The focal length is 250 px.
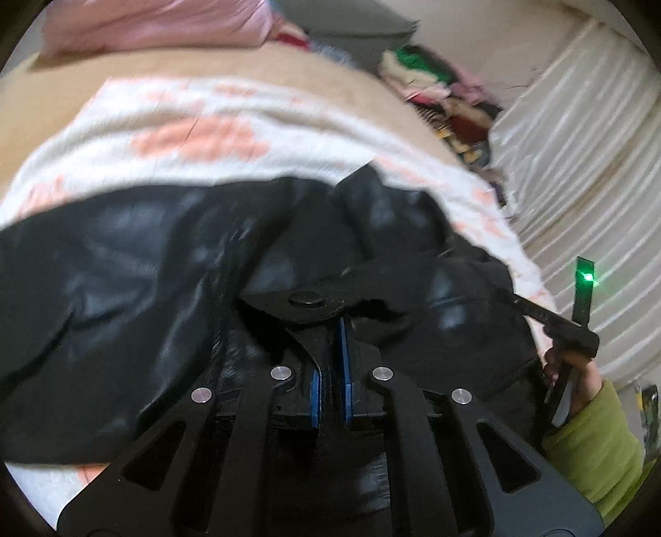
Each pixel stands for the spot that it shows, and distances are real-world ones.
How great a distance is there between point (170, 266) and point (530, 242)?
1922 mm

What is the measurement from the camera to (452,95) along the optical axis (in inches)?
51.52

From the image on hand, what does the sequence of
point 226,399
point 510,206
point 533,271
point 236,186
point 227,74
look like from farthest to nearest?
1. point 510,206
2. point 533,271
3. point 227,74
4. point 236,186
5. point 226,399

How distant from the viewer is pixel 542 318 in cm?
22.1

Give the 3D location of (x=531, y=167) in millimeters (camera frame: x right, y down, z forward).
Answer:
(1491, -710, 1339)

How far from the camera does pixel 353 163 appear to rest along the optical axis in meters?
0.334

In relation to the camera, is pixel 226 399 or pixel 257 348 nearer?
pixel 226 399

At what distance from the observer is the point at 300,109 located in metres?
0.327

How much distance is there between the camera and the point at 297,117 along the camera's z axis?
0.321 m

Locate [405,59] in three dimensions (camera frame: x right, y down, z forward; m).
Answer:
(0.504, -1.347, 1.223)

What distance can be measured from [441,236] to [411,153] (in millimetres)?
306

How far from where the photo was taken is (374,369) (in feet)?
0.254

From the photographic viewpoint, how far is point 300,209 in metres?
0.207

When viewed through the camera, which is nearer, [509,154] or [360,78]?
[360,78]

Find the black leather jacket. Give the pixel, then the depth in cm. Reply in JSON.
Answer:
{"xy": [165, 269], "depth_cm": 11.6}

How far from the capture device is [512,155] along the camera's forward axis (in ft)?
4.660

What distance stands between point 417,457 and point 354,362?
0.044 m
